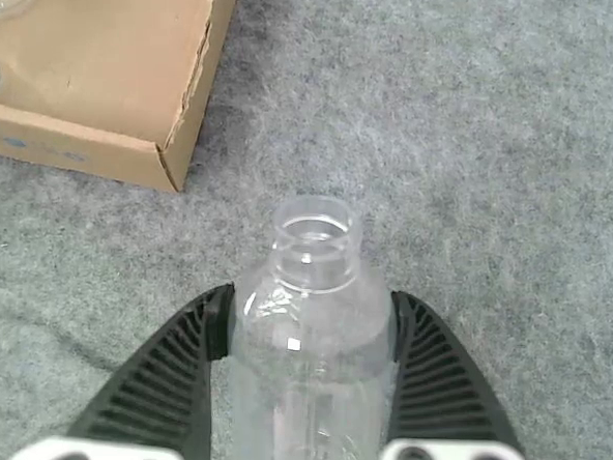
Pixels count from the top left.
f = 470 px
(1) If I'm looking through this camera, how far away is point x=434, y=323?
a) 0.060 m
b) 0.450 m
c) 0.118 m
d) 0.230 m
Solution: c
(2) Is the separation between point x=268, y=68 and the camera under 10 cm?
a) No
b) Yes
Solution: a
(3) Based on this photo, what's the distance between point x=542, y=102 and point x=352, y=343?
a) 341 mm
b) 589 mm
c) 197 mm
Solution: c
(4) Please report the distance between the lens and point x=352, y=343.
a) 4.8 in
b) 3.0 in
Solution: a
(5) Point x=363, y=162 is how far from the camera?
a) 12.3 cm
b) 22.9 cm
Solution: b
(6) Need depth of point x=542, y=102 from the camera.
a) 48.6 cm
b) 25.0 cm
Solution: b
